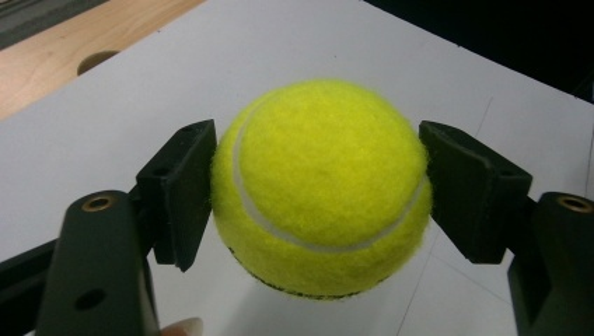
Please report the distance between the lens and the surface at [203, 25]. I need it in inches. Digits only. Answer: 11.8
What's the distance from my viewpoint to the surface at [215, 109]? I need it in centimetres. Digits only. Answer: 24.5
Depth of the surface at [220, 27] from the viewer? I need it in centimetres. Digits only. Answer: 30.3
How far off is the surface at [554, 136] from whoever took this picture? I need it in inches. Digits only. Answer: 10.9
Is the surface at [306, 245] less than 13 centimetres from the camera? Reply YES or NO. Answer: YES
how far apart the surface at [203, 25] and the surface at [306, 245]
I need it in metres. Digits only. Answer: 0.289
